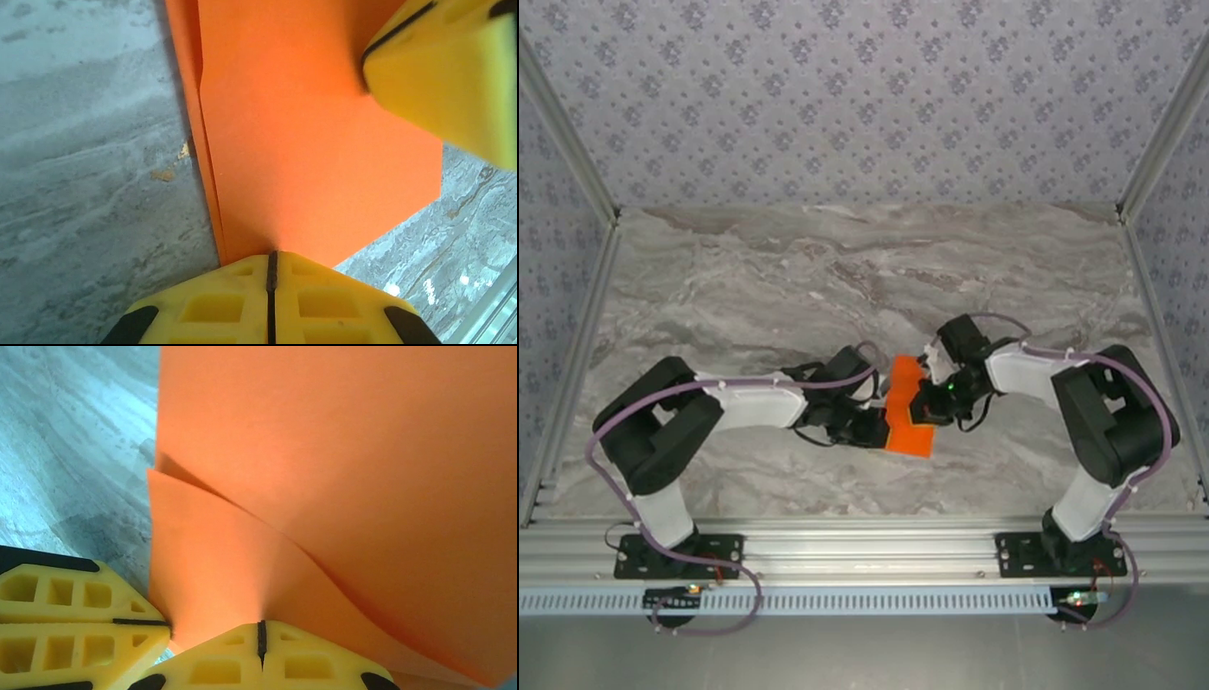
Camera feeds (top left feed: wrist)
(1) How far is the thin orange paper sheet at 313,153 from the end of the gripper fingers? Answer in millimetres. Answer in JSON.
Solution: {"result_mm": 35}
